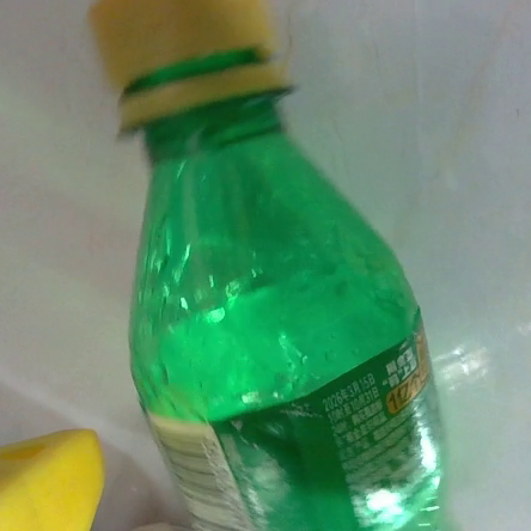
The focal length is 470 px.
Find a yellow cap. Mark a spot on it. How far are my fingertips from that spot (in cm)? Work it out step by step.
Where the fingertips would meet: pixel (320, 455), depth ~ 9.4 cm
Yellow cap: pixel (226, 23), depth ~ 10.2 cm
Forward = object depth - fingertip depth = 10.2 - 9.4 = 0.8 cm
Right of the fingertips ~ -2.0 cm
Down from the fingertips ~ -9.1 cm
Distance = sqrt(forward**2 + right**2 + down**2) = sqrt(0.8**2 + (-2.0)**2 + (-9.1)**2) = 9.4 cm
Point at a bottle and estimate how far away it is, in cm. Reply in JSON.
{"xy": [282, 376], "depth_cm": 7.1}
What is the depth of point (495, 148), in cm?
10.6
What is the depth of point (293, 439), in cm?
7.1
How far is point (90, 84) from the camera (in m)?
0.119
